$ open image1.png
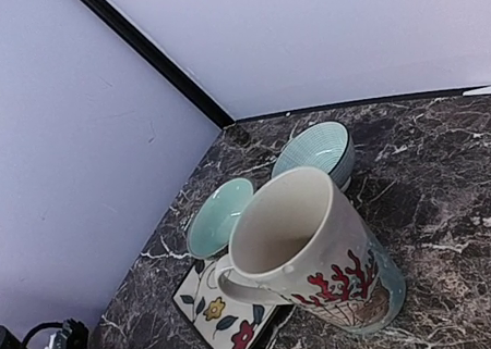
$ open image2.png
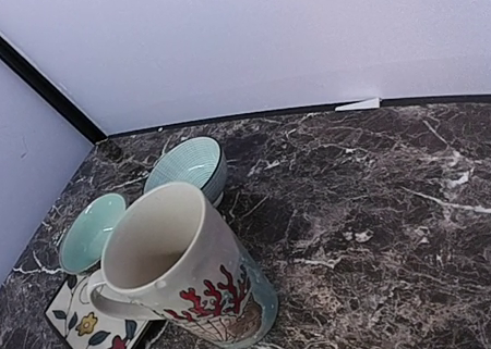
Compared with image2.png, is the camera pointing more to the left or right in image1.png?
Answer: left
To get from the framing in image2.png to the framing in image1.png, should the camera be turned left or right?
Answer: left
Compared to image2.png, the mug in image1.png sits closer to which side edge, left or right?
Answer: right
